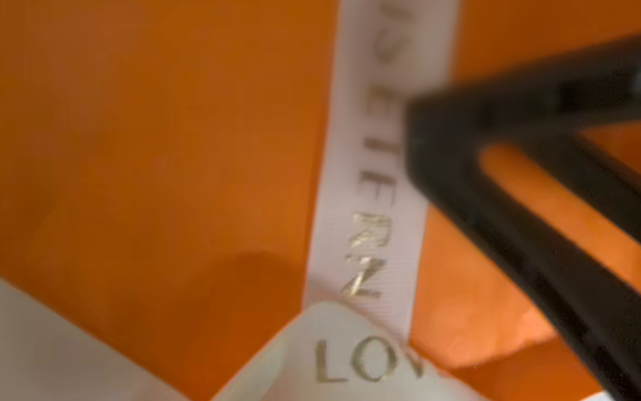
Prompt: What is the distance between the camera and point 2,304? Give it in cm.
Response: 11.9 cm

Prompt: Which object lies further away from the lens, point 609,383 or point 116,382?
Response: point 116,382

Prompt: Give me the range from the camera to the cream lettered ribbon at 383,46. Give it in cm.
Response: 13.2 cm

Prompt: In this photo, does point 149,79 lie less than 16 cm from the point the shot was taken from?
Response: yep

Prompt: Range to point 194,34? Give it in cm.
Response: 12.3 cm

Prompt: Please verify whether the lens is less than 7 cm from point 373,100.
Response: nope

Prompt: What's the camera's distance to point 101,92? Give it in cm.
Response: 12.0 cm

